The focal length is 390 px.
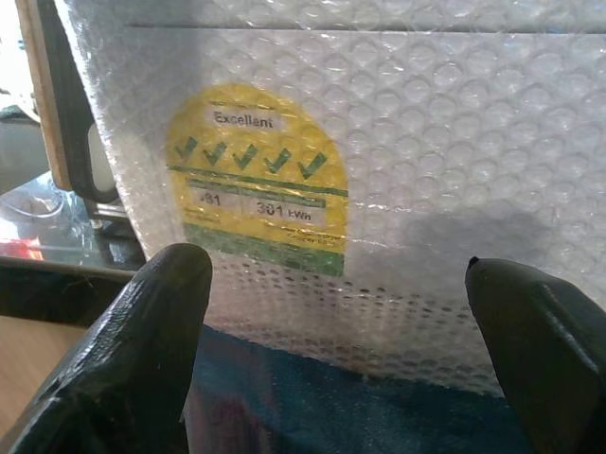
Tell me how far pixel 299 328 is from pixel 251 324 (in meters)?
0.032

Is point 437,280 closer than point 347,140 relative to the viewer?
No

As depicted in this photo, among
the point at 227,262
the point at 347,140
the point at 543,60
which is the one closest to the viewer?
the point at 543,60

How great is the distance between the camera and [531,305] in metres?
0.073

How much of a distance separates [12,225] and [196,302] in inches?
20.21

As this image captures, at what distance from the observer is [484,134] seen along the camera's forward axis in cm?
12.0

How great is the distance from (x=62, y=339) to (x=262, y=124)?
1.423ft

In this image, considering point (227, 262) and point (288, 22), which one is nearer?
point (288, 22)

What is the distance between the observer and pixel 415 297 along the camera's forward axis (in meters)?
0.170

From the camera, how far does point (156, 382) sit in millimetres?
65

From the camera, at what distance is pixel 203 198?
176mm

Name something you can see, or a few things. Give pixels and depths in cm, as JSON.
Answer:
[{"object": "yellow sticker", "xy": [256, 180], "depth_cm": 16.0}]

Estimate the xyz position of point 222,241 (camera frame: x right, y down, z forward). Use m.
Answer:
(-0.042, 0.007, 0.190)

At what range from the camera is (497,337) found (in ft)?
0.285

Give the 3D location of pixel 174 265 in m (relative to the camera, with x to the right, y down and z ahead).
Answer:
(-0.028, 0.008, 0.081)

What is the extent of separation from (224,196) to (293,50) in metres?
0.072

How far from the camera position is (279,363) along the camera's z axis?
261 mm

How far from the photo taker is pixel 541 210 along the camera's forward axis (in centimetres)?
12.9
